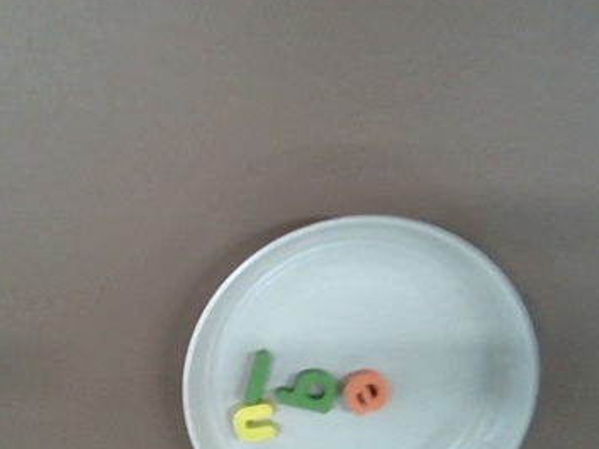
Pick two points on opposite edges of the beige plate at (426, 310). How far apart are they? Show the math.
Physical size ≈ 19.8 cm
Edge pixels: (185, 380), (537, 380)
Size in the image = 537 − 185 = 352 px
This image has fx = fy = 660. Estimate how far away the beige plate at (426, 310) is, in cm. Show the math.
Distance = focal length × physical size / size in the image = 660 × 19.8 / 352 = 37.1 cm
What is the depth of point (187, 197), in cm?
36.7
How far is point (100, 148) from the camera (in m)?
0.359
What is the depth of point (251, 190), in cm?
36.7
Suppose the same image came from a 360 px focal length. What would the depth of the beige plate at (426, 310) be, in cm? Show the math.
Distance = focal length × physical size / size in the image = 360 × 19.8 / 352 = 20.2 cm
